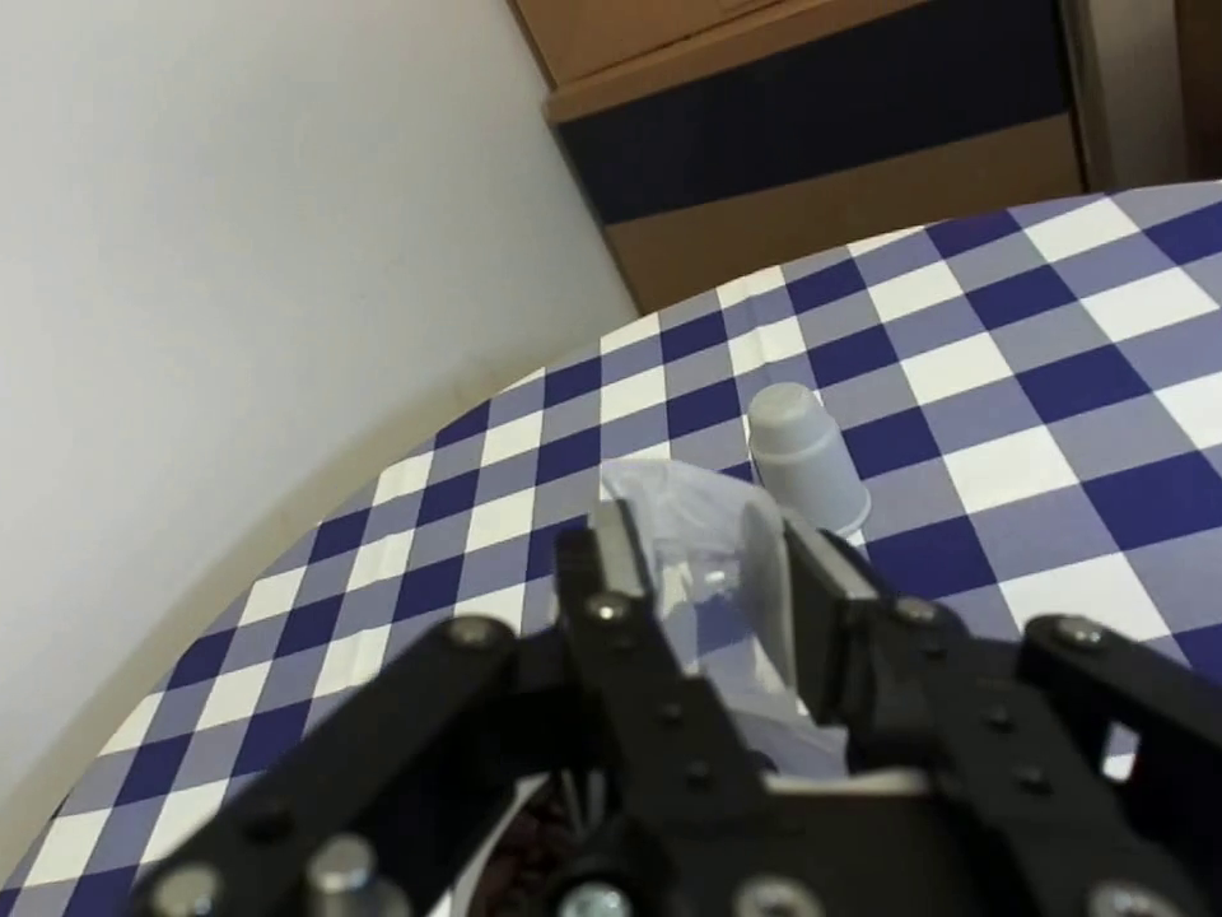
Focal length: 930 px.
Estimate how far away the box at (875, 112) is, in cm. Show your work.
Real size ≈ 61.0 cm
Opposite edges: (585, 193), (1067, 60)
Size in the image = √((1067 - 585)² + (193 - 60)²) = 500 px
Distance from the camera = focal length · real size / size in the image = 930 · 61.0 / 500 = 113.5 cm
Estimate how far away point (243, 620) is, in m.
0.644
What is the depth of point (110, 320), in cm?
65.3
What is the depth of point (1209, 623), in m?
0.324
